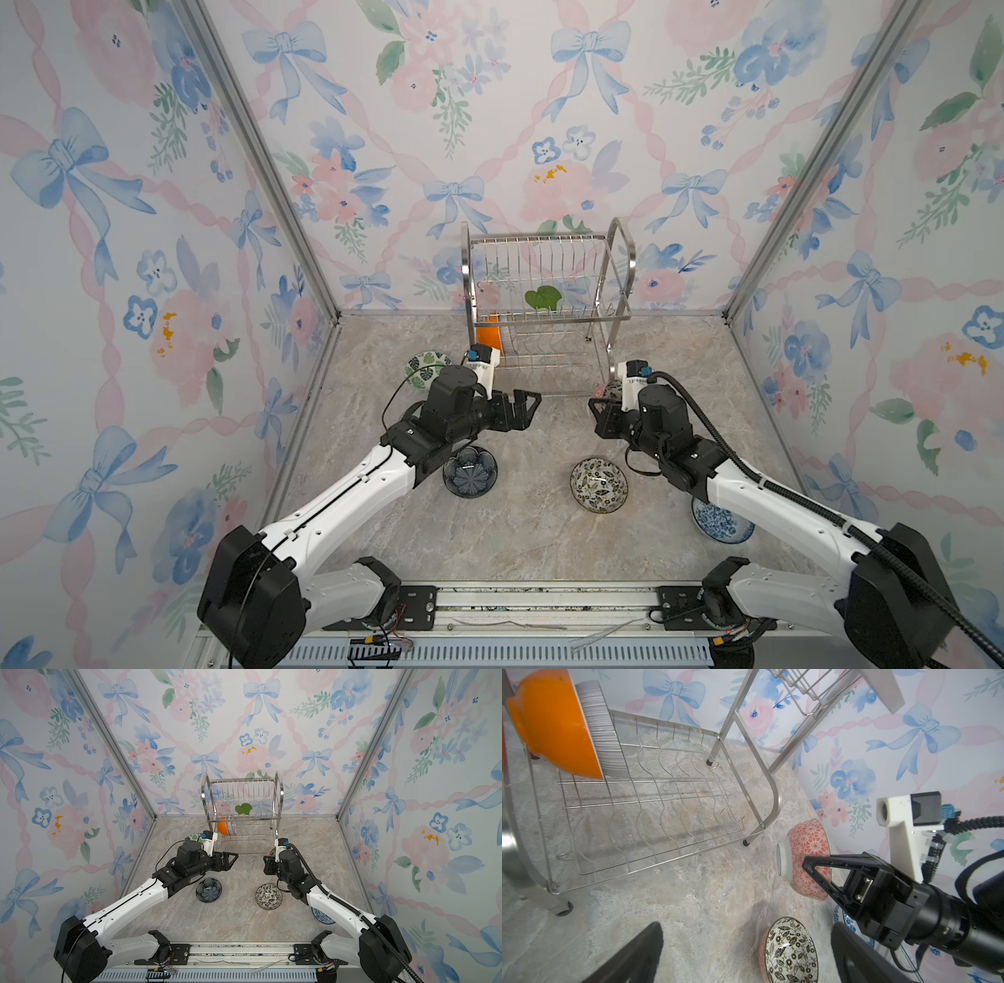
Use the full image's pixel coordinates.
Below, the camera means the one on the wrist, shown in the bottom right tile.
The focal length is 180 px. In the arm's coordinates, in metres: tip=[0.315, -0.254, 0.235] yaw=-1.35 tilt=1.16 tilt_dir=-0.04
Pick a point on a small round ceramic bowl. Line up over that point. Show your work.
Small round ceramic bowl: pixel (808, 843)
Spot straight below the gripper: (665, 952)
Offset right in the picture: about 0.118 m
Offset up in the picture: about 0.108 m
Picture right, in the arm's axes = (cos(yaw), sin(yaw)) = (cos(-1.35), sin(-1.35)) = (0.219, -0.976)
Picture up, in the arm's axes = (-sin(yaw), cos(yaw)) = (0.976, 0.219)
Move = offset right * picture right + offset up * picture up = 0.118 * (0.219, -0.976) + 0.108 * (0.976, 0.219) = (0.131, -0.092) m
New position = tip + move = (0.315, -0.254) + (0.131, -0.092) = (0.446, -0.346) m
Length of the move = sqrt(0.131^2 + (-0.092)^2) = 0.160 m
Lined up before moving (within 0.02 m)? 0.160 >= 0.02, so no
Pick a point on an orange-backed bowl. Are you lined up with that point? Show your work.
Orange-backed bowl: pixel (553, 723)
Spot straight below the gripper: (665, 952)
Offset right in the picture: about -0.178 m
Offset up in the picture: about 0.175 m
Picture right, in the arm's axes = (cos(yaw), sin(yaw)) = (cos(-1.35), sin(-1.35)) = (0.219, -0.976)
Picture up, in the arm's axes = (-sin(yaw), cos(yaw)) = (0.976, 0.219)
Move = offset right * picture right + offset up * picture up = -0.178 * (0.219, -0.976) + 0.175 * (0.976, 0.219) = (0.132, 0.212) m
New position = tip + move = (0.315, -0.254) + (0.132, 0.212) = (0.447, -0.042) m
Length of the move = sqrt(0.132^2 + 0.212^2) = 0.250 m
Lined up (within 0.02 m)? 0.250 >= 0.02, so no
